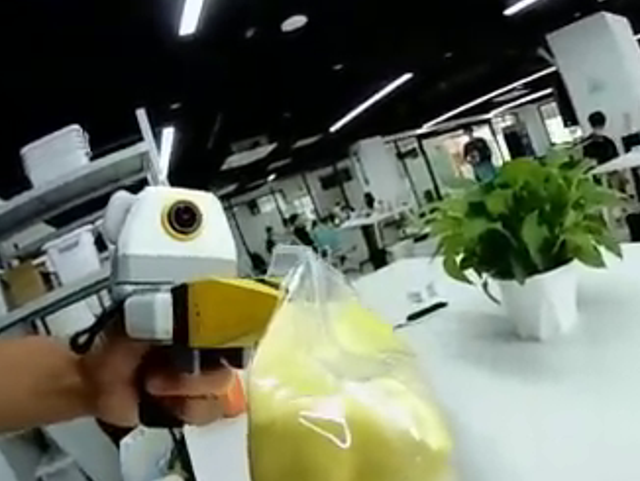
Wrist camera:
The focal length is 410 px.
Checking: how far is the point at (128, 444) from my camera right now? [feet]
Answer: 3.5 feet
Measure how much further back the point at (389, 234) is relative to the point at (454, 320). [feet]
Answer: 15.9 feet
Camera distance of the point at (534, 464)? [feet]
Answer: 1.2 feet
